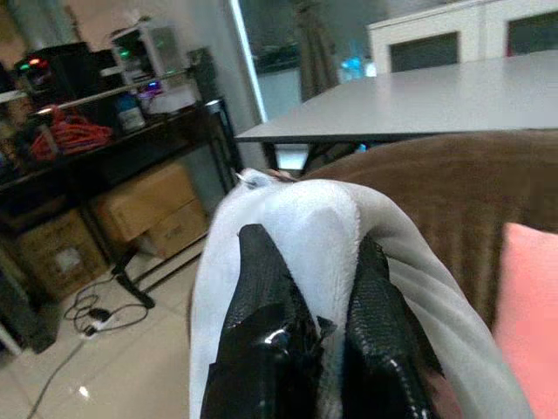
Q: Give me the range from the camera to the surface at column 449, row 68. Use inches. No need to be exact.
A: It's 42 in away.
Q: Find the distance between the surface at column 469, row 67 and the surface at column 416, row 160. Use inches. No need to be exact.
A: About 25 in, straight-line.
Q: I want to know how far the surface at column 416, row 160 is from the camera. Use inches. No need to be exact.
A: It's 22 in away.
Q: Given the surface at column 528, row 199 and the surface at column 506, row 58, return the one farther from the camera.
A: It would be the surface at column 506, row 58.
